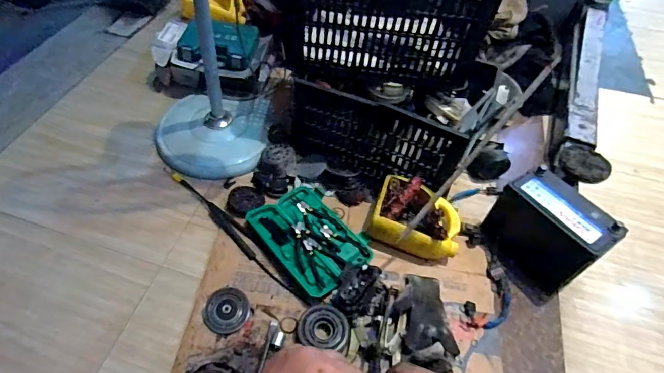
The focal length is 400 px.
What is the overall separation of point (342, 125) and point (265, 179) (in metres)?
0.27

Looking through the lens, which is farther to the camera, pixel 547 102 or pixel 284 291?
pixel 547 102

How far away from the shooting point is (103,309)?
2.946 feet

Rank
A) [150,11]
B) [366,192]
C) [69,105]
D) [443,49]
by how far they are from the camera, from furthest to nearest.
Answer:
[150,11] > [69,105] > [366,192] > [443,49]

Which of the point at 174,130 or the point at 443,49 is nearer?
the point at 443,49

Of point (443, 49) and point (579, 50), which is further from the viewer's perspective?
point (579, 50)

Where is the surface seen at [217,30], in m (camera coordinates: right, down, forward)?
(-0.417, -0.559, 1.406)

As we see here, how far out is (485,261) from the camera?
1069 millimetres

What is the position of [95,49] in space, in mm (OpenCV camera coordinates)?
(-1018, -589, 1634)

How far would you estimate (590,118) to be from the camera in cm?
132.3

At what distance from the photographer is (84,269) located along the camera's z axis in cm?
96.3

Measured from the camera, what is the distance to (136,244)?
1.01 metres

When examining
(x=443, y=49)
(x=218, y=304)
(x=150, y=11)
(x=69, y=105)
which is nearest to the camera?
(x=218, y=304)

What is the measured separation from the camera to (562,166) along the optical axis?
1165 millimetres

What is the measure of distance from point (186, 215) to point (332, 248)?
41.5 cm

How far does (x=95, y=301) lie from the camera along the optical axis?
2.972ft

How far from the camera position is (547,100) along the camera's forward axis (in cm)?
145.2

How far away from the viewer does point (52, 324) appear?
875 millimetres

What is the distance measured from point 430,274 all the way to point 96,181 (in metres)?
0.99

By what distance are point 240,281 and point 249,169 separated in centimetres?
37.4

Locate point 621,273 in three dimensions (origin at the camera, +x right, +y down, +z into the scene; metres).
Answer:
(0.729, 0.219, 1.096)

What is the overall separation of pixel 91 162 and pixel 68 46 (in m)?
0.75

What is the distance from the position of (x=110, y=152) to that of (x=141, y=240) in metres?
0.38
